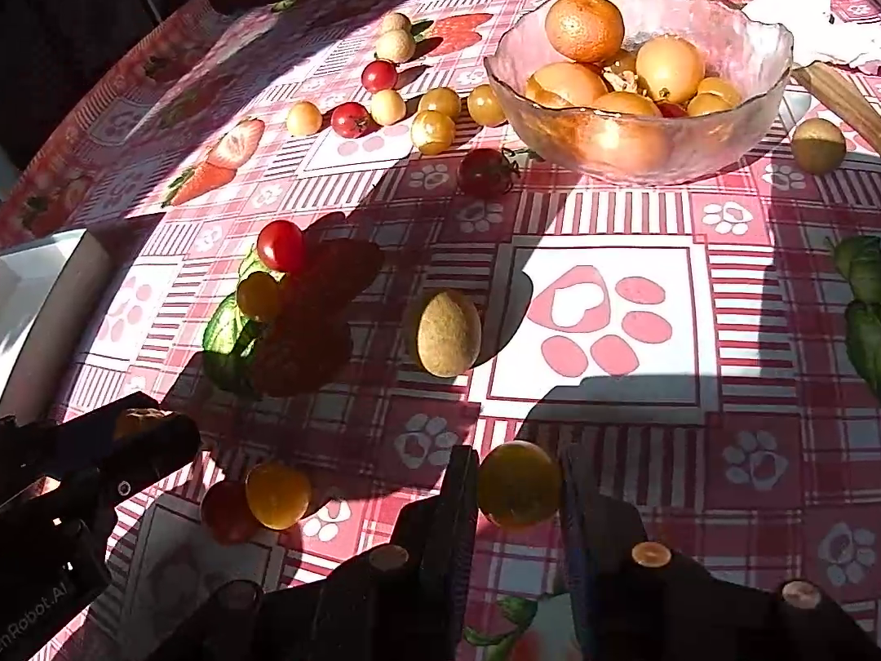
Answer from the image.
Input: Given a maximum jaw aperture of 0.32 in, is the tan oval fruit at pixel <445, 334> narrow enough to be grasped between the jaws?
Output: No
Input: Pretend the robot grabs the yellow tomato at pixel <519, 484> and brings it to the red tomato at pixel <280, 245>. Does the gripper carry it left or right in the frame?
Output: Left
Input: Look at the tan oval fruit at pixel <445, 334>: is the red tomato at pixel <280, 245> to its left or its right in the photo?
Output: Left
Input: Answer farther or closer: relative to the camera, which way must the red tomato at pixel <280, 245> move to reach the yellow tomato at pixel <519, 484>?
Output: Closer
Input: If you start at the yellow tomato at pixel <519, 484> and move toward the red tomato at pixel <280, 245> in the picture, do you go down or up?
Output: Up
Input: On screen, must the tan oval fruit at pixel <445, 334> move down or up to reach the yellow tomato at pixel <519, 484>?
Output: Down
